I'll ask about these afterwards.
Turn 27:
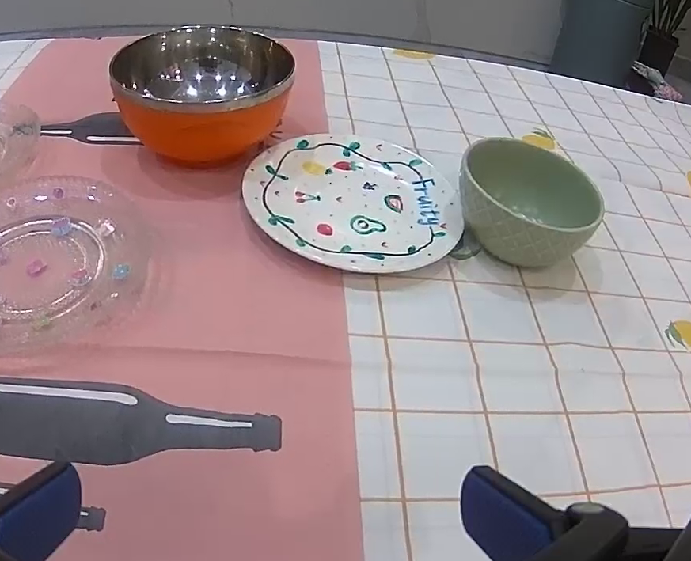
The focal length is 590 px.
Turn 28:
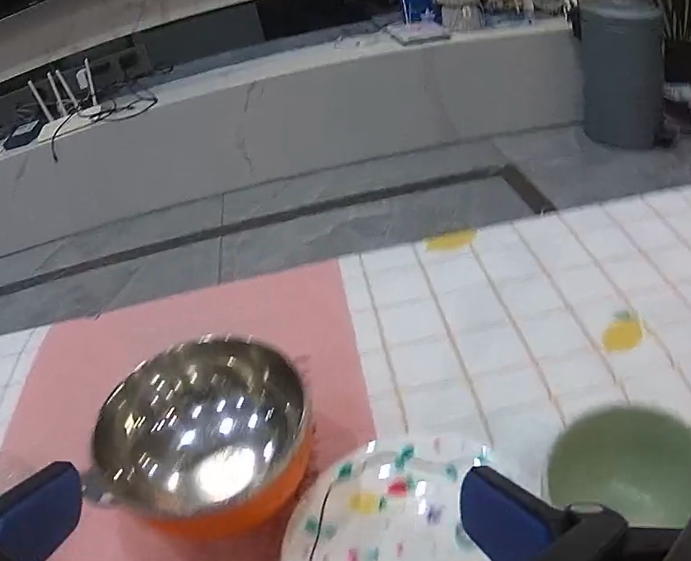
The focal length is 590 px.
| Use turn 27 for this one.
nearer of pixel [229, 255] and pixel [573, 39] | pixel [229, 255] |
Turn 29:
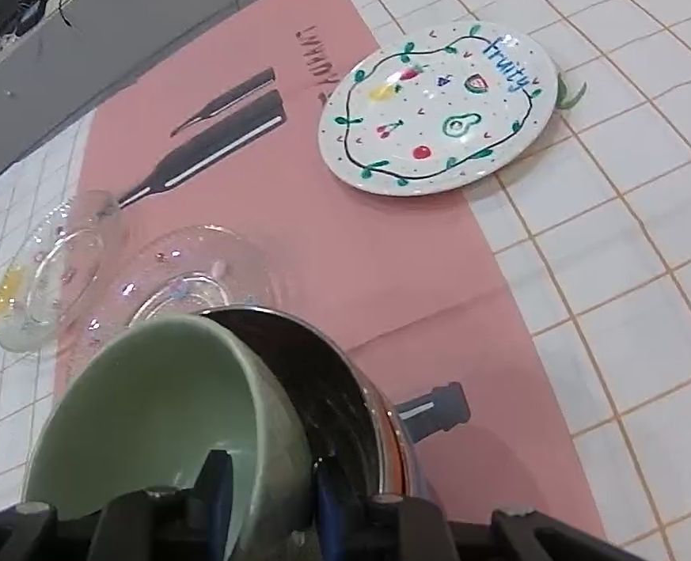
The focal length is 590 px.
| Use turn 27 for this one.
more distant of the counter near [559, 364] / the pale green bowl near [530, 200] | the pale green bowl |
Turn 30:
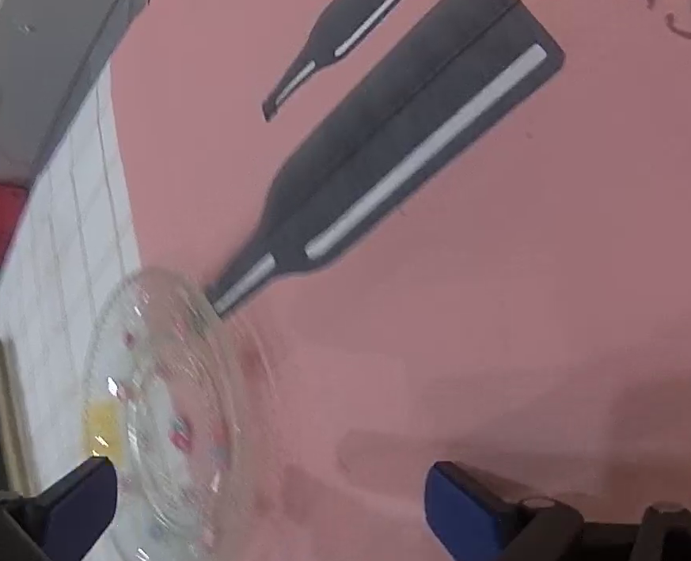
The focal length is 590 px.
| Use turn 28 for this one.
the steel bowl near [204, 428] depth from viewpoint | 33 cm |
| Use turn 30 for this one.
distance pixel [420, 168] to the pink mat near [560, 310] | 6 cm |
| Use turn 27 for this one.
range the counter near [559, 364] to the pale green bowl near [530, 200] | 13 cm |
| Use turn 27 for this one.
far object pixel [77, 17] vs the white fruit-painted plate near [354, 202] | pixel [77, 17] |
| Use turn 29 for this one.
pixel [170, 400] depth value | 16 cm |
